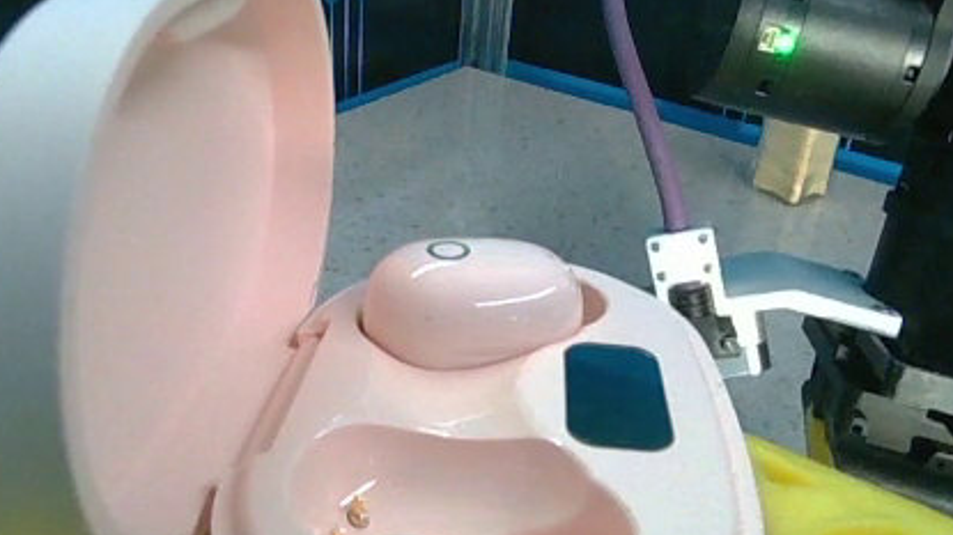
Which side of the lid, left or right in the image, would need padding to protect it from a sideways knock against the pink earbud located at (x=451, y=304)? right
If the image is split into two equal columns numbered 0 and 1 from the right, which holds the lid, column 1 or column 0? column 1
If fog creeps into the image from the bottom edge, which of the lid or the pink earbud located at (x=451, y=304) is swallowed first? the pink earbud
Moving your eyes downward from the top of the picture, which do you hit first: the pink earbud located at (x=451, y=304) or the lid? the lid
